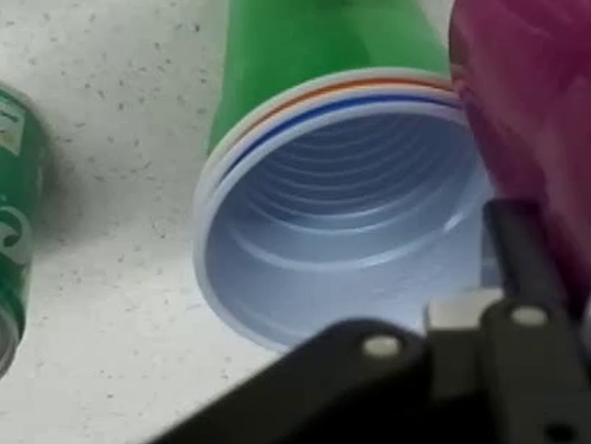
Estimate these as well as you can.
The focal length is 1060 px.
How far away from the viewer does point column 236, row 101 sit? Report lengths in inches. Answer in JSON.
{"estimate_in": 11.0}
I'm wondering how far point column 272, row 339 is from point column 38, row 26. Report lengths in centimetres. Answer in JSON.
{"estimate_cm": 15.4}
